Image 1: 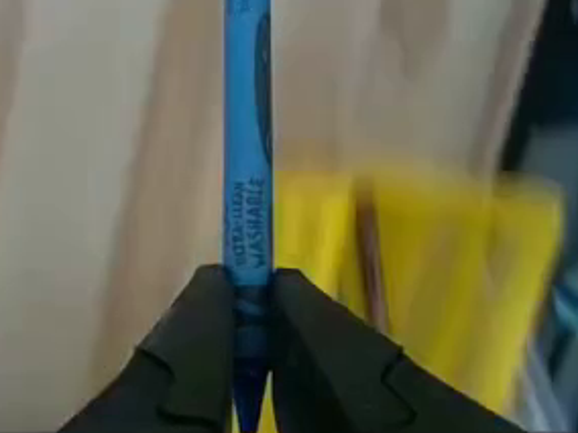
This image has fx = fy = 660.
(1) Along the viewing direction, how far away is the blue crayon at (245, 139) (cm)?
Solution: 9.7
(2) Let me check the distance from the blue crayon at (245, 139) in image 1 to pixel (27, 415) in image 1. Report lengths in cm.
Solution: 17.3
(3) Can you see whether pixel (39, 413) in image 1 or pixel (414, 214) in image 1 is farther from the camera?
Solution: pixel (414, 214) in image 1
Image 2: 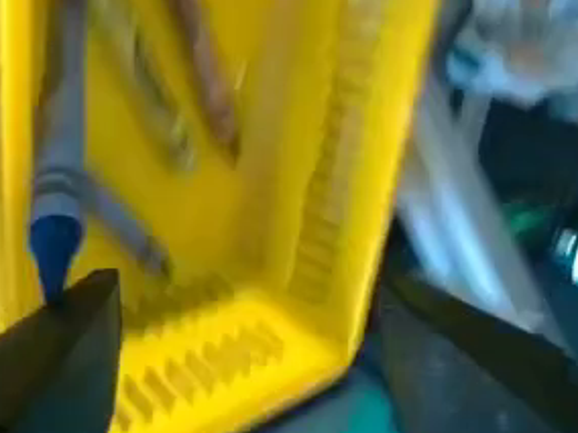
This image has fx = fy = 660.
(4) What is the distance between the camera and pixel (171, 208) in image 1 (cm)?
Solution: 23.4
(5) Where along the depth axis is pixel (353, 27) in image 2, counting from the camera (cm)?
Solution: 17.5
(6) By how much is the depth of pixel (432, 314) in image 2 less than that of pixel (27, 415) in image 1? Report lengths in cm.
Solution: 13.1
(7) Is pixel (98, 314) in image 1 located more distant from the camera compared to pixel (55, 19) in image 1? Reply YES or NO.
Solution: YES
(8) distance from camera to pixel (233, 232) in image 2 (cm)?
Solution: 22.1
